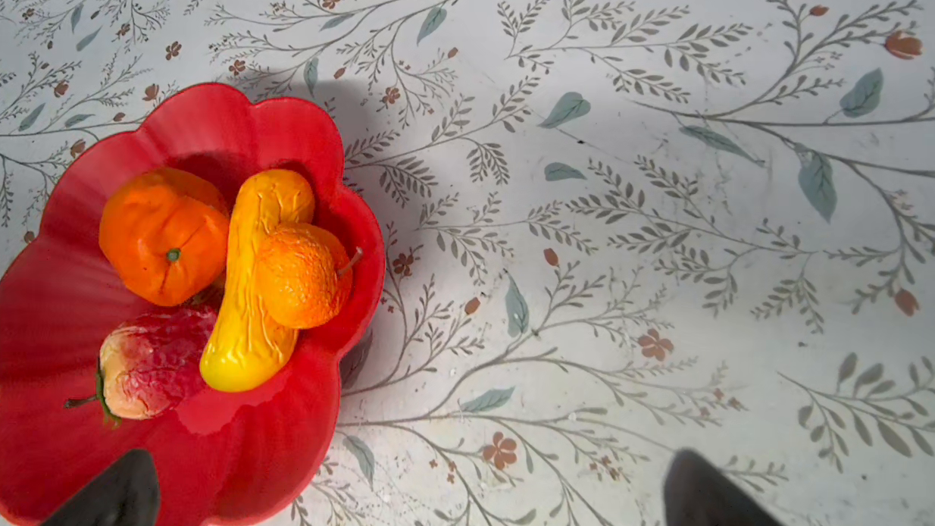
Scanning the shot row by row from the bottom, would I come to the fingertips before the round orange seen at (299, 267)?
yes
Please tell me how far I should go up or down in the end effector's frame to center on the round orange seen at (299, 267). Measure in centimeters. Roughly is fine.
down: 6
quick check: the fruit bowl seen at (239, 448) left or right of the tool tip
left
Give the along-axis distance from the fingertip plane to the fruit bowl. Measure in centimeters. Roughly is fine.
13
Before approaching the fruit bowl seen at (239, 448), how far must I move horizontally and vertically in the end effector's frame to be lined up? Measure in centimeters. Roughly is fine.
left: 9 / down: 15
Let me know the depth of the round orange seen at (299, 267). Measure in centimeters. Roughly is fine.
25
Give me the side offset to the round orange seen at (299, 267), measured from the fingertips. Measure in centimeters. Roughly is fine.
left: 5
